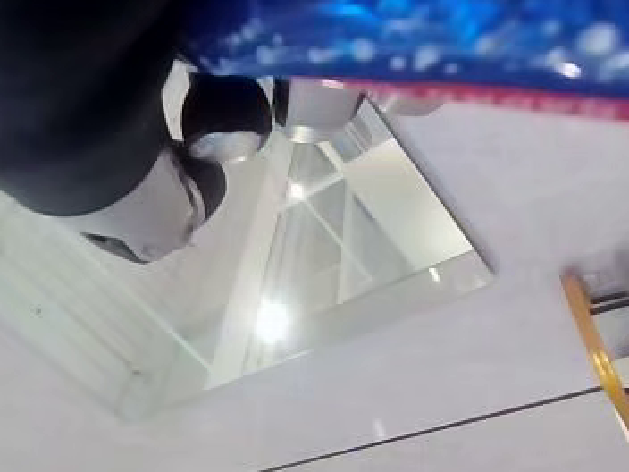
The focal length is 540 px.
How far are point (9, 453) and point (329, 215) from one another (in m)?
0.881

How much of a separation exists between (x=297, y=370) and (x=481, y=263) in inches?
11.21

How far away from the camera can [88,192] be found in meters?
0.084

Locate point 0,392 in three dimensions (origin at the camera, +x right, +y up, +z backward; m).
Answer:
(-0.559, -0.282, -0.898)

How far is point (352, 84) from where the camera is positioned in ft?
0.261

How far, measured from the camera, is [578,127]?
52.7 centimetres

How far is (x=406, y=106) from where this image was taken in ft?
0.456

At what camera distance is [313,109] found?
115 mm

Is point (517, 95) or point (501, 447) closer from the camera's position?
point (517, 95)

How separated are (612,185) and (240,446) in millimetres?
637

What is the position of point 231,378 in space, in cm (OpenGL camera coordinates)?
(-12.1, -20.5, -78.4)

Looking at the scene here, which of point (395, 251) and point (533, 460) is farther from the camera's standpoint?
point (533, 460)

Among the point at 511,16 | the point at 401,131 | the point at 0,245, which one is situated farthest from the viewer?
the point at 0,245

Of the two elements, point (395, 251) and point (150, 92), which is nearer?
point (150, 92)

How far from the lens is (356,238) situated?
2.007ft

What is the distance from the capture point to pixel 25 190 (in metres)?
0.074

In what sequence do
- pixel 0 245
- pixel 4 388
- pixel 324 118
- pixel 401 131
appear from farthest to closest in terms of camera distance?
pixel 4 388 → pixel 0 245 → pixel 401 131 → pixel 324 118

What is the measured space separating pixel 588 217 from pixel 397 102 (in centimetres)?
51.0

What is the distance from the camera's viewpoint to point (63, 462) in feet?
3.303

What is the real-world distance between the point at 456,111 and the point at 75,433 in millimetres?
842

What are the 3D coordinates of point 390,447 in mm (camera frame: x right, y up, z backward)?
(103, -302, -823)

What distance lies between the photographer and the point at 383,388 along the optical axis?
2.473 feet

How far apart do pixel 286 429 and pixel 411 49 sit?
837 millimetres
